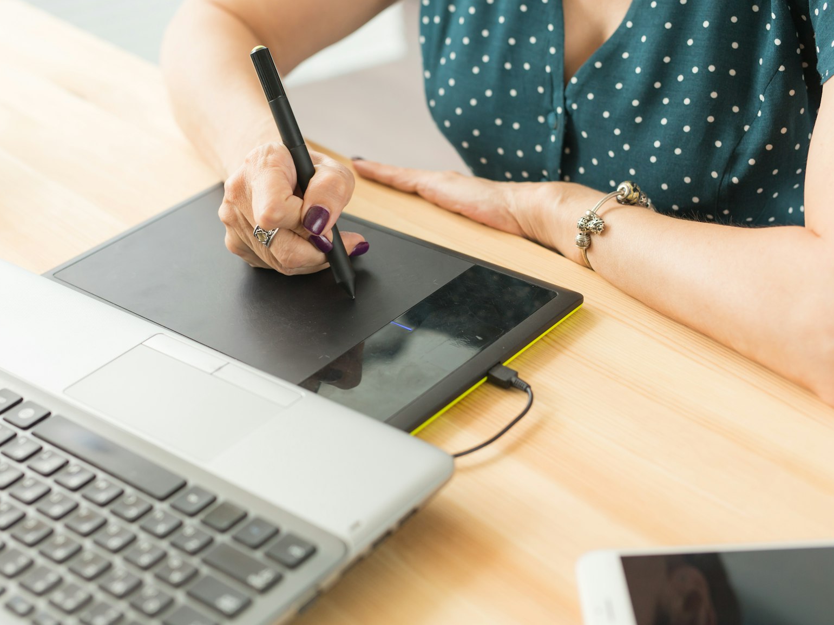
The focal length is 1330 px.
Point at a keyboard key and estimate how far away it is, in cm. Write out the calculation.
Pixel: (109, 456)
Opposite edges: (39, 422), (177, 489)
Apparent size = √((177 - 39)² + (489 - 422)²) = 153 px
Actual size ≈ 6.4 cm
Depth = focal length × actual size / apparent size = 1330 × 6.4 / 153 = 55.6 cm
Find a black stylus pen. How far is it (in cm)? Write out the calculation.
Pixel: (299, 155)
Opposite edges: (256, 47), (353, 298)
Apparent size = √((353 - 256)² + (298 - 47)²) = 269 px
Actual size ≈ 14.0 cm
Depth = focal length × actual size / apparent size = 1330 × 14.0 / 269 = 69.2 cm
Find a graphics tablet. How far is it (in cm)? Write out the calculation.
Pixel: (315, 320)
Opposite edges: (51, 272), (545, 333)
Apparent size = √((545 - 51)² + (333 - 272)²) = 498 px
Actual size ≈ 25.1 cm
Depth = focal length × actual size / apparent size = 1330 × 25.1 / 498 = 67.0 cm
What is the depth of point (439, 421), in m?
0.611
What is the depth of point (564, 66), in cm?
87.5
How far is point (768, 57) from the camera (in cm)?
77.8
